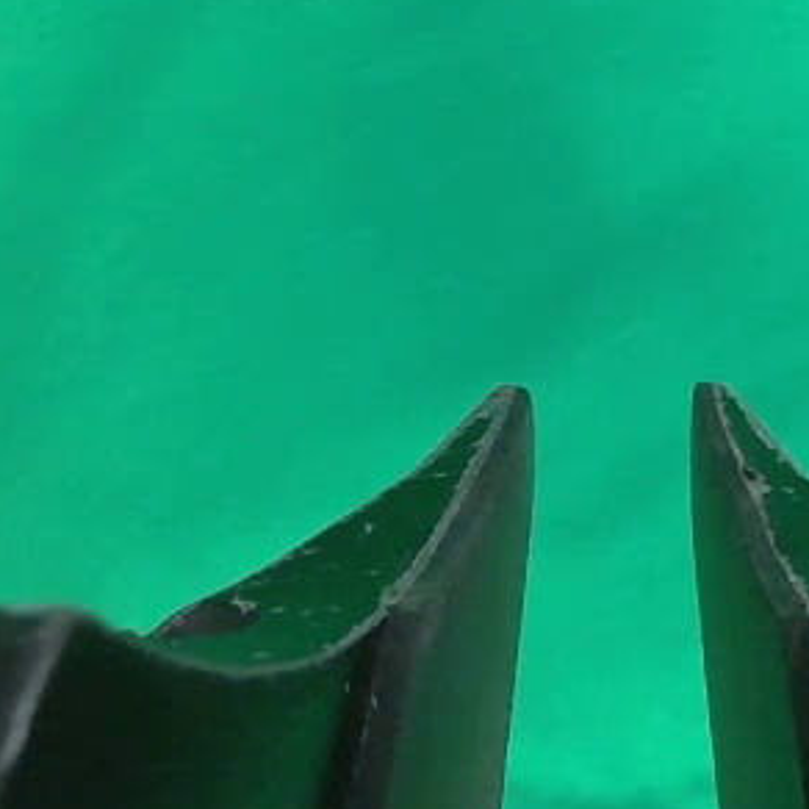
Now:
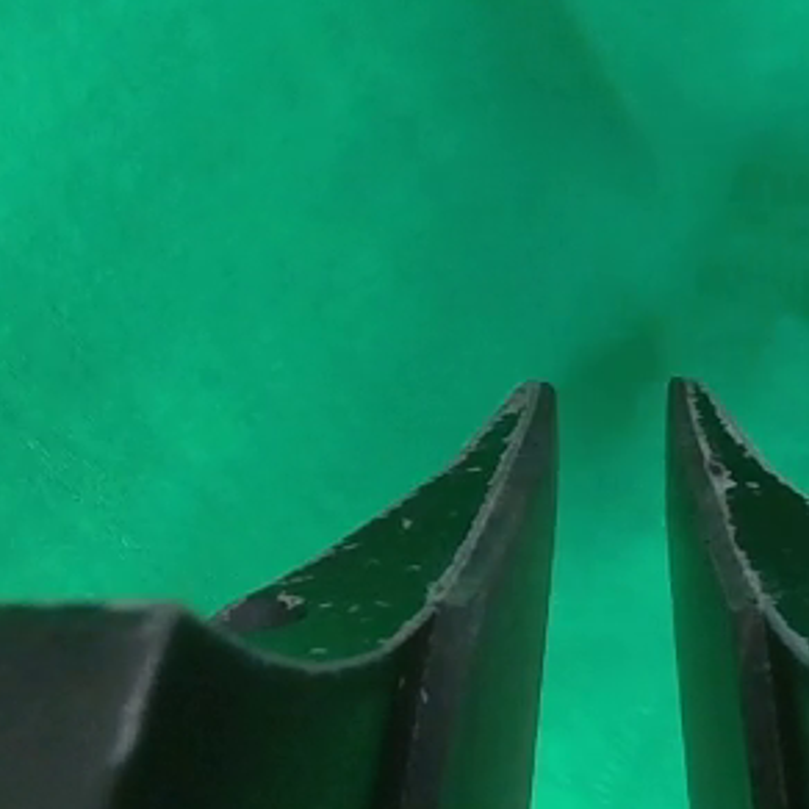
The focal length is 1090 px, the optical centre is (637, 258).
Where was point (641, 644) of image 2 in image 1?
out of view
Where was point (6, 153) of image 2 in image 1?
out of view
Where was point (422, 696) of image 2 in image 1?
on the gripper
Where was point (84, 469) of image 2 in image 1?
[684, 128]
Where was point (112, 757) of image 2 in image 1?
on the gripper
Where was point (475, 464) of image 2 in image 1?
on the gripper
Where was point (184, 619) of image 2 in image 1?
on the gripper
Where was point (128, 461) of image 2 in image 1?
[713, 133]
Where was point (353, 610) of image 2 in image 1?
on the gripper
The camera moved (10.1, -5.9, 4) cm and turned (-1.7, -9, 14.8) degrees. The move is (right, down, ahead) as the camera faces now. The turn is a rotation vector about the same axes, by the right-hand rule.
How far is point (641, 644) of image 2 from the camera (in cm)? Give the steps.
In image 1: out of view, so can't triangulate
Estimated depth ≈ 17.0 cm
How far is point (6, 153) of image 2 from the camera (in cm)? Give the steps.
In image 1: out of view, so can't triangulate
Estimated depth ≈ 12.8 cm
